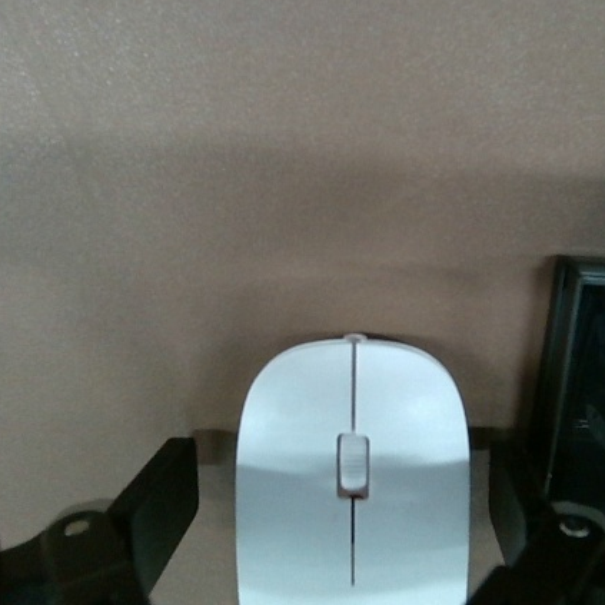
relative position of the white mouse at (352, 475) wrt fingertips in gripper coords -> Right: 0.5 cm, up: 1.8 cm, back: 3.6 cm.
